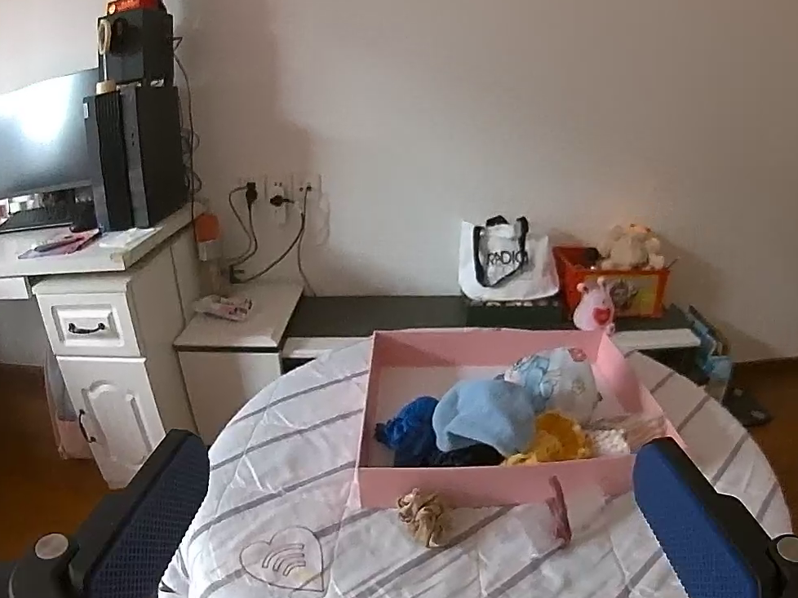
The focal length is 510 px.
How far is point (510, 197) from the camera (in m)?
1.580
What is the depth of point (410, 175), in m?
1.539
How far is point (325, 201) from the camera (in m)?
1.555
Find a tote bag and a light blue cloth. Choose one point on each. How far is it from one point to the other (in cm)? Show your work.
Tote bag: pixel (505, 262), depth ≈ 151.1 cm
Light blue cloth: pixel (491, 413), depth ≈ 41.0 cm
Difference in the image plane ≈ 27.7 cm
Depth difference = 151.1 - 41.0 = 110.1 cm
Total distance = √(difference in the image plane² + depth difference²) = √(27.7² + 110.1²) = 113.5 cm
